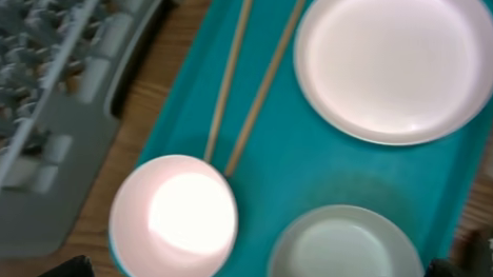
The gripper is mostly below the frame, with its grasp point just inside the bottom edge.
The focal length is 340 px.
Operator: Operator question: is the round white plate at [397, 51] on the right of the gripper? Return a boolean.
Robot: true
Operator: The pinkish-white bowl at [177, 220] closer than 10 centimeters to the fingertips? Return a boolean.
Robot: false
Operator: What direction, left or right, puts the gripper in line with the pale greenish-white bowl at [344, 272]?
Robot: right
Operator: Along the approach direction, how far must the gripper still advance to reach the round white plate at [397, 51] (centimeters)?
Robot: 27.7 centimeters
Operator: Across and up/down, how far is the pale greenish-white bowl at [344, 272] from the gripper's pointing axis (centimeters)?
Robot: right by 7.7 centimeters and down by 15.4 centimeters
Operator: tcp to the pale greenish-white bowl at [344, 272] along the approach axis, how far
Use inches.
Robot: 6.3 inches
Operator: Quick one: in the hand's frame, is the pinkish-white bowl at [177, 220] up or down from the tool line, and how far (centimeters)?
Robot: down by 13.1 centimeters
